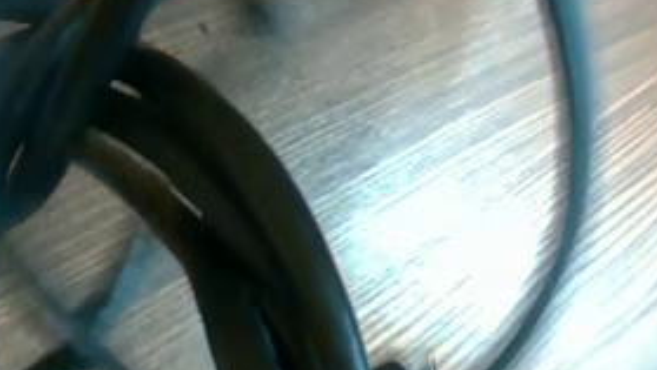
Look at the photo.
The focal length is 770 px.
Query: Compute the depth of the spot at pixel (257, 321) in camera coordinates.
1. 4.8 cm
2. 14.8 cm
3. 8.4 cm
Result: 3.
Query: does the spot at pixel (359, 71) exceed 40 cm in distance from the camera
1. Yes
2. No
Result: 2.
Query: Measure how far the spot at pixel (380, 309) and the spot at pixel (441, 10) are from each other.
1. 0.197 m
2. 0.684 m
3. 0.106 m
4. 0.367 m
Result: 3.
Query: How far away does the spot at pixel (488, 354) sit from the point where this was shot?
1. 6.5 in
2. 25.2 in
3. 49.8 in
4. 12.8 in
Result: 4.
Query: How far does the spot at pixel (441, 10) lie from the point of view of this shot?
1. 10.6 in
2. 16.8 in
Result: 1.
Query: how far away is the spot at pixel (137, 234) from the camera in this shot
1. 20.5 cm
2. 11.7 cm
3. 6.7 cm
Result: 1.
